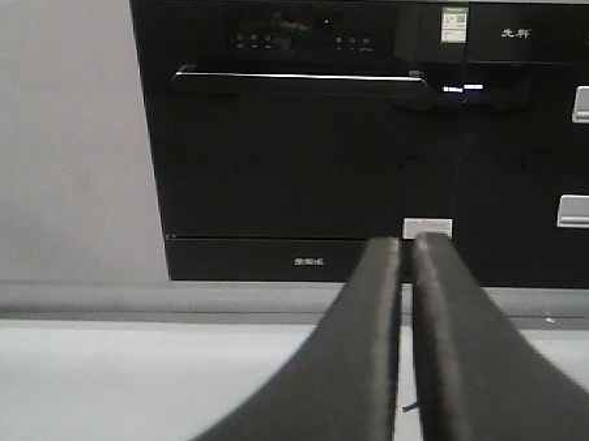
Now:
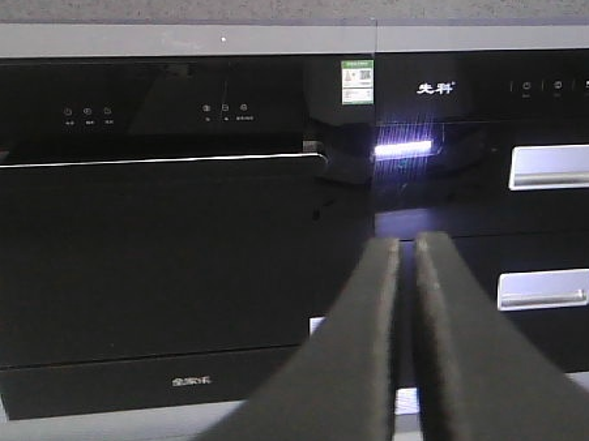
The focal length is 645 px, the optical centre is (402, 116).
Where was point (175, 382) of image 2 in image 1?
[296, 262]
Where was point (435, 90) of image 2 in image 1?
[515, 34]
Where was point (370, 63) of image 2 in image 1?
[465, 10]
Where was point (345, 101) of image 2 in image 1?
[443, 39]
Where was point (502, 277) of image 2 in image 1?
[562, 197]
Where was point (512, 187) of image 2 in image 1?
[575, 120]
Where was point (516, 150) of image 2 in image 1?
[579, 89]
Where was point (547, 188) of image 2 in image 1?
out of view
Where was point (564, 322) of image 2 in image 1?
out of view
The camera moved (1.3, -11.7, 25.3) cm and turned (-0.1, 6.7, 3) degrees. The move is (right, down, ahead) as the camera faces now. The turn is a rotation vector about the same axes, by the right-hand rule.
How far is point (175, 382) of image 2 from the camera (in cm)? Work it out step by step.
Same point in image 1: (296, 262)
Lens distortion: small
Corrected for the turn = (296, 262) rotated by (0.1, -6.7, -3) degrees = (225, 272)
Disparity in y = 272 - 382 = -110 px
Pixels from centre = 272 - 116 = 156 px
Depth = (focal length * move down - pixels from centre * move ahead) / disparity = (645 * (-11.7) - 156 * 25.3) / (-110) = (-7546.5 - 3946.8) / (-110) = -11493.3 / (-110) = 104.5 cm
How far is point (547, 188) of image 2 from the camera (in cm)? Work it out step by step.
Same point in image 1: out of view, so can't triangulate
Depth by eye ≈ 101.6 cm
